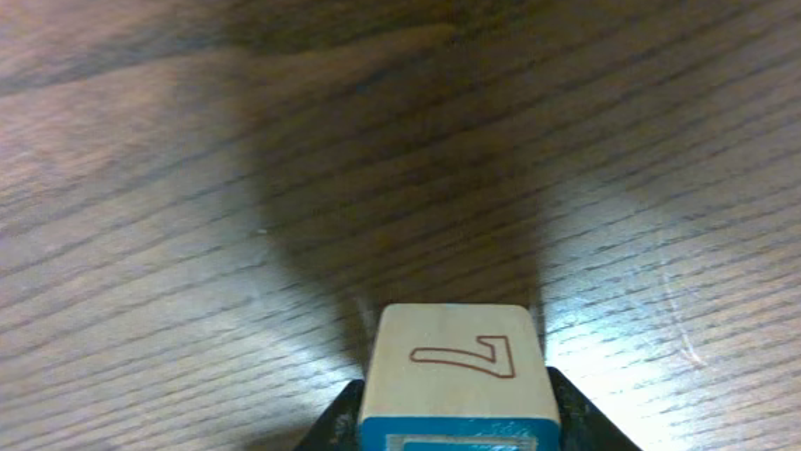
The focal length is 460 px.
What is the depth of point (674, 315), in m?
0.10
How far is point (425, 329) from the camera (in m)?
0.09
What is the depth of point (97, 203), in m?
0.09
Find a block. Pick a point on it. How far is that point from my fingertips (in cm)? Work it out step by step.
Where the fingertips would meet: pixel (440, 414), depth ≈ 9.5 cm
Block: pixel (460, 422), depth ≈ 7.1 cm
Forward = object depth - fingertip depth = 7.1 - 9.5 = -2.4 cm
Right of the fingertips ≈ 0.3 cm
Down from the fingertips ≈ -0.7 cm
Total distance = √(forward² + right² + down²) = √((-2.4)² + 0.3² + (-0.7)²) = 2.5 cm
